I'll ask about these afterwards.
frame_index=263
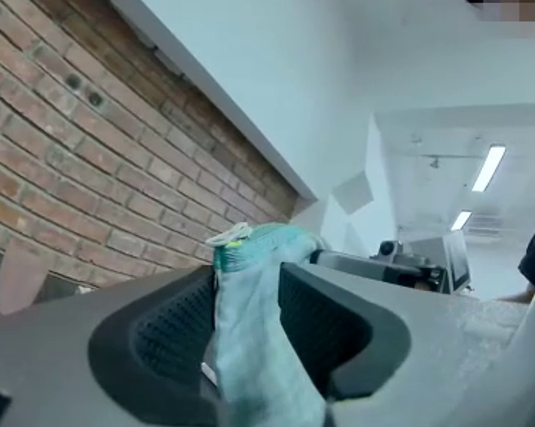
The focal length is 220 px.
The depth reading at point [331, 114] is four feet.
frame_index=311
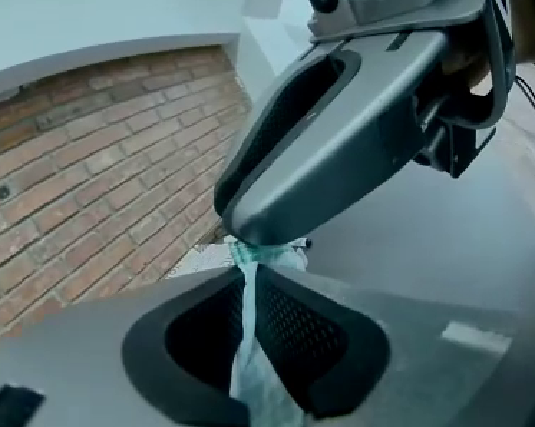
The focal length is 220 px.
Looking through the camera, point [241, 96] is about three feet away.
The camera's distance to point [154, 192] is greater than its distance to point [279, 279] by two feet.
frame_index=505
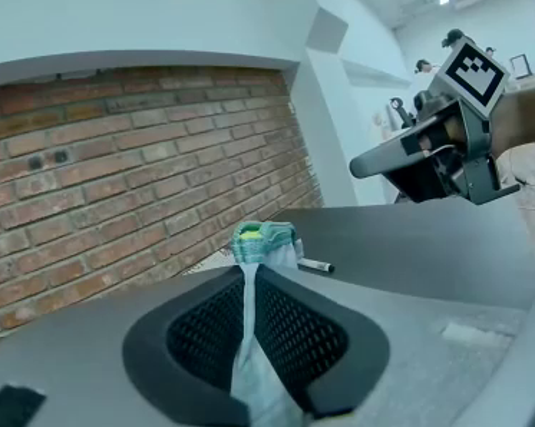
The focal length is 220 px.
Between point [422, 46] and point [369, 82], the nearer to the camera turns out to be point [369, 82].
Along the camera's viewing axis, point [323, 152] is four feet out.
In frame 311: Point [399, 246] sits one foot from the camera.
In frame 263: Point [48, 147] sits one foot from the camera.
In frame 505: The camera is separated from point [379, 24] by eight feet.
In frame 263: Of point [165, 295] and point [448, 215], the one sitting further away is point [448, 215].
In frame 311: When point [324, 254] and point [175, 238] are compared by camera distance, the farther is point [175, 238].
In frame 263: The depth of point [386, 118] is four feet.
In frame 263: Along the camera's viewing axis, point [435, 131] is seven feet out.
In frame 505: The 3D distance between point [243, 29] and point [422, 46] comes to fourteen feet.
